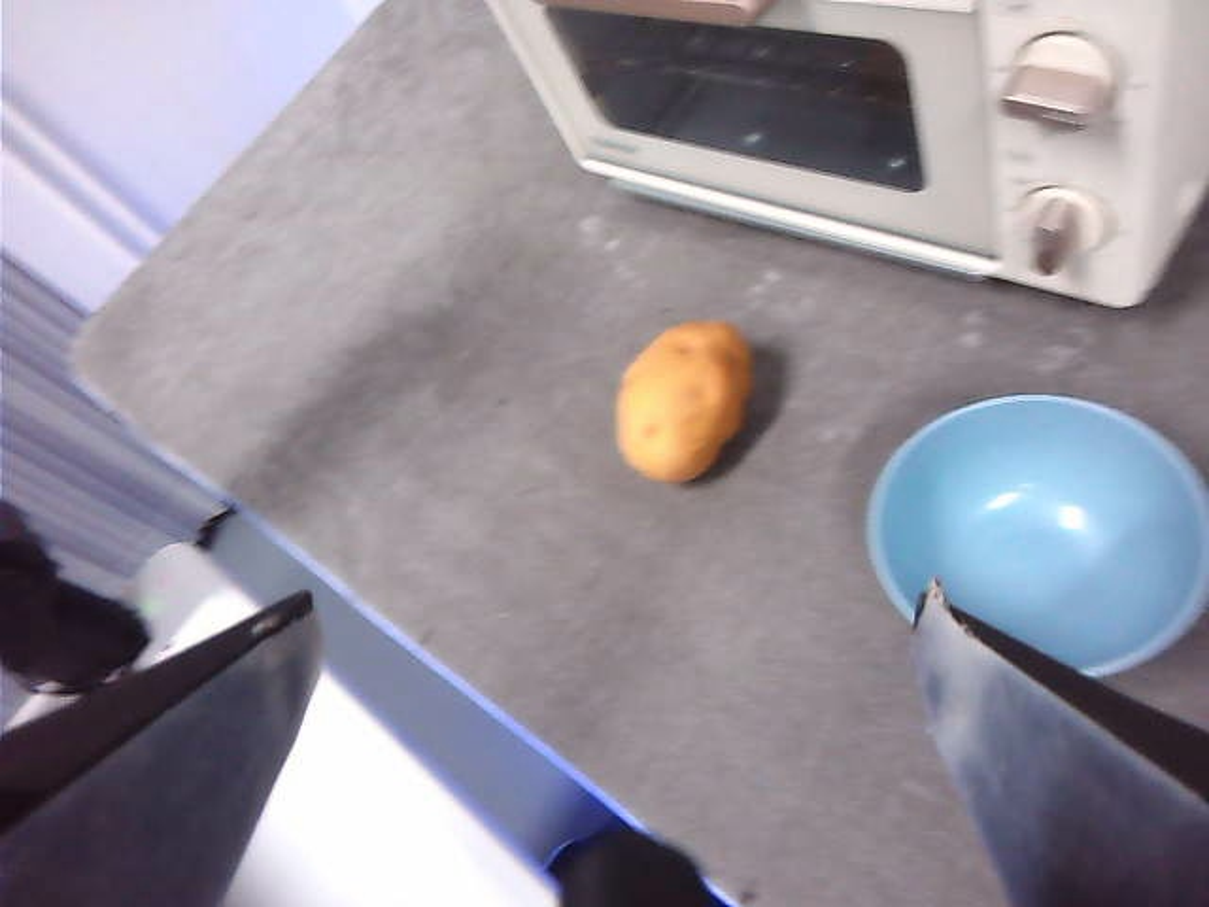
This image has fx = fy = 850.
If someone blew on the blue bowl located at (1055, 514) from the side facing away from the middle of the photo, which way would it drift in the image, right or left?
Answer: Left.
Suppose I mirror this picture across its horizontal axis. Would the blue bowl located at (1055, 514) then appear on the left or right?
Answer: Right.
